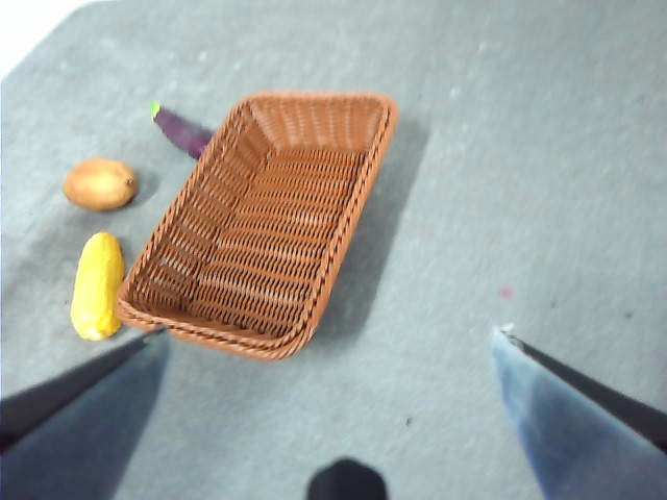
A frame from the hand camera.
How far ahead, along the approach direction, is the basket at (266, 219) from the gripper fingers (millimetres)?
About 352 millimetres
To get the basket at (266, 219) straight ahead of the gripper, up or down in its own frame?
Down
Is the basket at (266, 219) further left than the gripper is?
Yes
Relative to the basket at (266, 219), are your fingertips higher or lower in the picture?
Lower
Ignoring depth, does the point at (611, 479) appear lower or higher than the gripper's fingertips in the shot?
Lower
